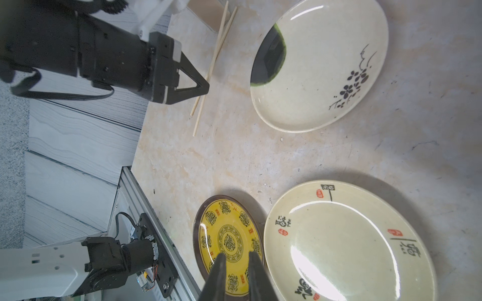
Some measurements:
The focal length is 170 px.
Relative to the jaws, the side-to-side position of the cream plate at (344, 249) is 11.3 centimeters to the right.
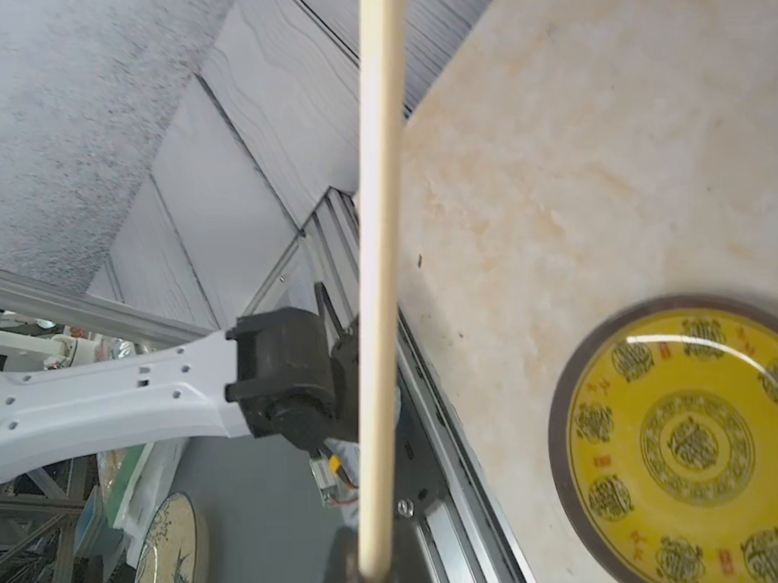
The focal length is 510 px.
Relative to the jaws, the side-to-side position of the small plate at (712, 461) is 17.2 centimeters to the right.
